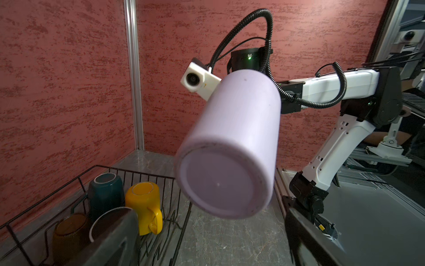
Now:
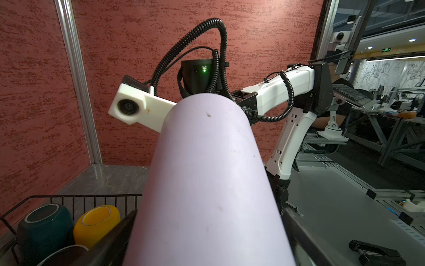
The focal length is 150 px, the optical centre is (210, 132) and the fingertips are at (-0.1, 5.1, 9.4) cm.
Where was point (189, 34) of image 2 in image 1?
[239, 24]
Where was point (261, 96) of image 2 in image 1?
[309, 86]
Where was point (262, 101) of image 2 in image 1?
[309, 92]
